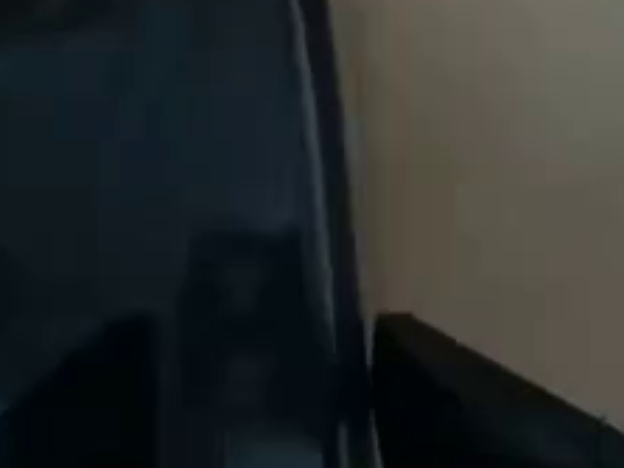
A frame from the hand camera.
Prompt: Distance of pixel (12, 138) from camera < 5 inches?
Response: no

Prompt: How far away does pixel (116, 264) sit from the point where this was shot, in inches? Tell me briefly.
Response: Approximately 6.4 inches.

Prompt: Are the camera and pixel (527, 388) separated by more than 1.4 inches?
Response: yes

